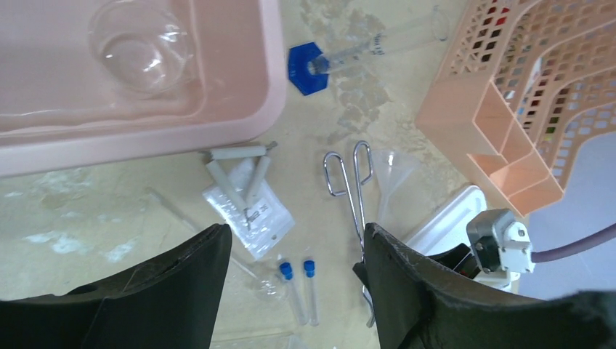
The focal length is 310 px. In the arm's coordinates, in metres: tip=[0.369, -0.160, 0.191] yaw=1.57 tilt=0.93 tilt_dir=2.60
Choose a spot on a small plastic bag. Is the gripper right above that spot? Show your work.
Small plastic bag: pixel (270, 222)
Where the gripper would land: (198, 192)
Error right in the picture ≈ 0.074 m
Error up in the picture ≈ -0.036 m
Picture right, in the arm's axes = (cos(yaw), sin(yaw)) = (cos(1.57), sin(1.57)) = (0.001, 1.000)
Picture up, in the arm's axes = (-sin(yaw), cos(yaw)) = (-1.000, 0.001)
Move = error right × picture right + error up × picture up = 0.074 × (0.001, 1.000) + (-0.036) × (-1.000, 0.001) = (0.036, 0.074) m
Goal = tip + move = (0.369, -0.160) + (0.036, 0.074) = (0.405, -0.086) m
Length of the move = √(0.036² + 0.074²) = 0.082 m
Lined up (within 0.02 m)? 0.082 ≥ 0.02, so no
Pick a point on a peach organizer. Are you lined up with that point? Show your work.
Peach organizer: pixel (520, 101)
Where the gripper would land: (198, 192)
Error right in the picture ≈ 0.411 m
Error up in the picture ≈ 0.111 m
Picture right, in the arm's axes = (cos(yaw), sin(yaw)) = (cos(1.57), sin(1.57)) = (0.001, 1.000)
Picture up, in the arm's axes = (-sin(yaw), cos(yaw)) = (-1.000, 0.001)
Move = error right × picture right + error up × picture up = 0.411 × (0.001, 1.000) + 0.111 × (-1.000, 0.001) = (-0.111, 0.411) m
Goal = tip + move = (0.369, -0.160) + (-0.111, 0.411) = (0.258, 0.251) m
Length of the move = √((-0.111)² + 0.411²) = 0.426 m
Lined up (within 0.02 m)? 0.426 ≥ 0.02, so no
